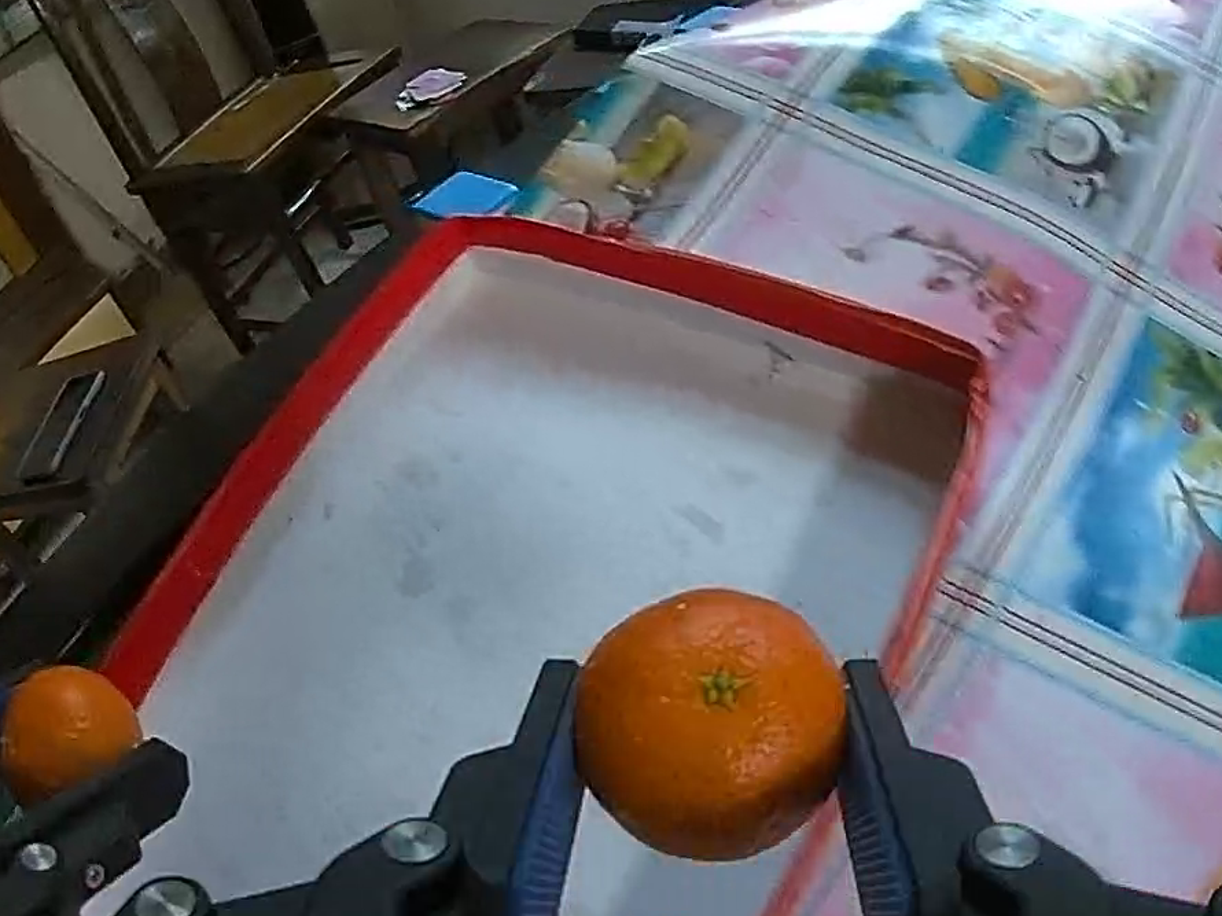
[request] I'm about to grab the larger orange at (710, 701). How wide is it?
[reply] 33 mm
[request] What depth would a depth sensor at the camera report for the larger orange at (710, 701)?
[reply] 95 mm
